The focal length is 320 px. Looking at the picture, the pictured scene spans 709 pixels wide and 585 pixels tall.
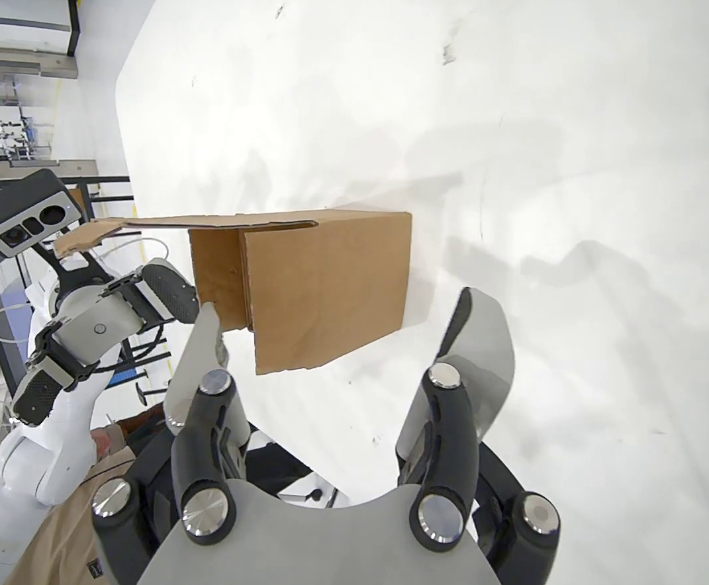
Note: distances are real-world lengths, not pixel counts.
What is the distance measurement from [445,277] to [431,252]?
0.060ft

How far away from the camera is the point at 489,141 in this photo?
0.549 feet

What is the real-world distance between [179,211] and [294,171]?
12.61 inches

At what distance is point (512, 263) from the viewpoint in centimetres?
17.4

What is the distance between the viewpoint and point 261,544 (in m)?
0.053

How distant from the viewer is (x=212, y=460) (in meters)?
0.067

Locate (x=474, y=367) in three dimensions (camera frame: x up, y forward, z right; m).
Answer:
(-0.020, 0.085, 0.031)

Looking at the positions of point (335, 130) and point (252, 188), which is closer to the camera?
point (335, 130)

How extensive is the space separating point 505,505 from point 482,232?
0.139m

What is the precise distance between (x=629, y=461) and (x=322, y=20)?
1.073 ft

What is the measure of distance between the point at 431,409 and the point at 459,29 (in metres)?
0.189

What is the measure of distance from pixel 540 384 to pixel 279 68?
0.306m

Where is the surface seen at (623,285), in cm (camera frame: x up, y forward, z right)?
(0.3, 14.2, 11.9)

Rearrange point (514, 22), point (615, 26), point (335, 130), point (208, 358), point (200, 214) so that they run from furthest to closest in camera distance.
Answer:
point (200, 214)
point (335, 130)
point (514, 22)
point (615, 26)
point (208, 358)

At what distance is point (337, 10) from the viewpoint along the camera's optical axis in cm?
20.8

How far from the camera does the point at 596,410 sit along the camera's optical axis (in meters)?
0.159

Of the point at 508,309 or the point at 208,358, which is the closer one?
the point at 208,358

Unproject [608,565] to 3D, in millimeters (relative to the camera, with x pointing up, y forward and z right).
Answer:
(-153, 166, 143)

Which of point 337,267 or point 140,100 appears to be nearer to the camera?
point 337,267

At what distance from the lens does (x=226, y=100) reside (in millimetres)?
327

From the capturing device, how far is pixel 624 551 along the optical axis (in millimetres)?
159

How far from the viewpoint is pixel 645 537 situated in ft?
0.495

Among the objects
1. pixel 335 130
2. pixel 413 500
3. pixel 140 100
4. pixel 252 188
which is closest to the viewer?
pixel 413 500
